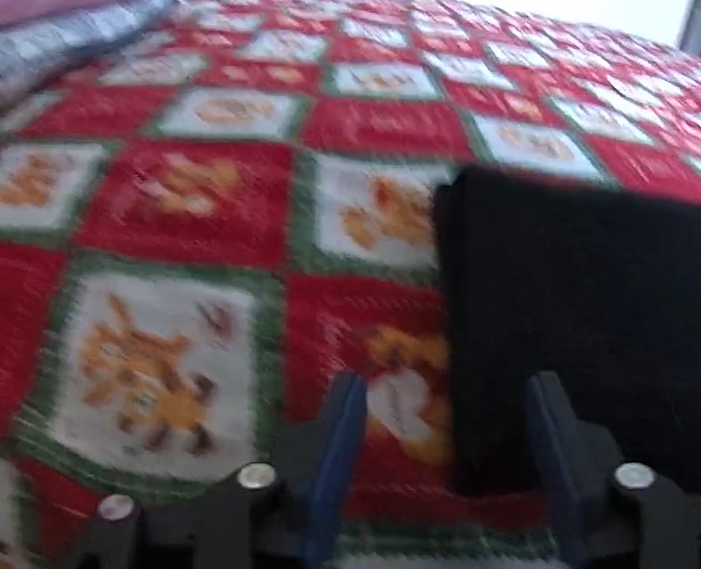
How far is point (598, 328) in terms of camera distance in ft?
0.469

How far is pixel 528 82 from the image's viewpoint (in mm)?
412

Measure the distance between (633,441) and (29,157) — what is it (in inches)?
11.29

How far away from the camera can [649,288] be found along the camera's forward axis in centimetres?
15.8

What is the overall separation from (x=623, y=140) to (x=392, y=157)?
0.649 ft

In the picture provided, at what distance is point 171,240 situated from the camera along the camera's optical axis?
176 mm

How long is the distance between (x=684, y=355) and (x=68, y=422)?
19.9 centimetres

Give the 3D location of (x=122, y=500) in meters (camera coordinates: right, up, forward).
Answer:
(-0.042, -0.038, 0.075)

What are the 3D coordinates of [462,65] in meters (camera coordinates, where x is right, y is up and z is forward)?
(0.104, 0.216, 0.435)

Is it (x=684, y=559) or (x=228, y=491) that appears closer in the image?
(x=684, y=559)

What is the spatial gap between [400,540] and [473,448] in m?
0.032

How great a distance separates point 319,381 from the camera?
0.143 meters

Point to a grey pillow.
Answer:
[5, 68]

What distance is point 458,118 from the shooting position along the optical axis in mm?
279

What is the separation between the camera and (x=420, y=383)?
0.144 m

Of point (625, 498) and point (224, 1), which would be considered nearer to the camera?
point (625, 498)

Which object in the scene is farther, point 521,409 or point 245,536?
point 521,409

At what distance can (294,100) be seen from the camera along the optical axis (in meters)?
0.281
